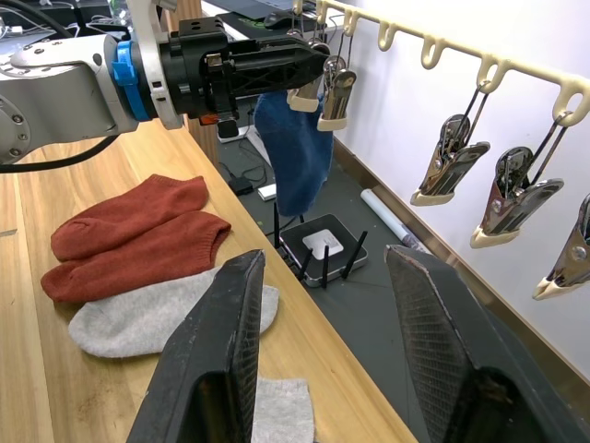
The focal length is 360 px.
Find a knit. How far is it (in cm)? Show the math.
Position in the image: (107, 225)
Edge pixels: (51, 249), (202, 180)
Apparent size = sqrt((202 - 51)^2 + (249 - 180)^2) = 166 px
True size ≈ 18.9 cm
Depth = focal length * true size / apparent size = 360 * 18.9 / 166 = 41.0 cm
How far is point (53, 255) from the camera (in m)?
0.390
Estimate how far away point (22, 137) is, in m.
0.222
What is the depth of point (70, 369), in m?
0.303
